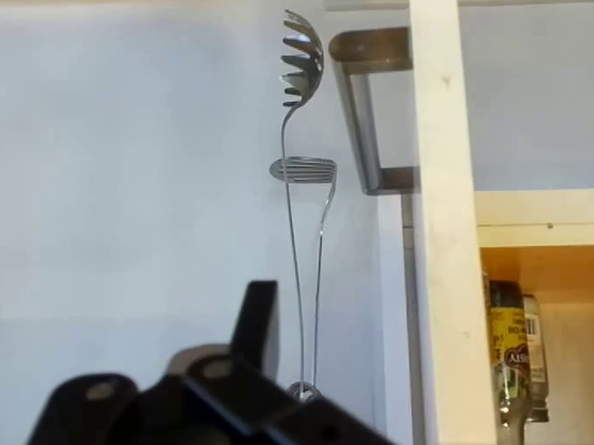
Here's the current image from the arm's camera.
- How far off is the point at (x=155, y=215) from whoever took this picture?
- 94.8cm
- How far is the point at (x=149, y=267) from me, looking through this camera?
- 92.4cm
- please estimate depth for the point at (x=339, y=268)
- 89.5cm
- From the camera, how far is the point at (x=247, y=241)?
- 92.3cm
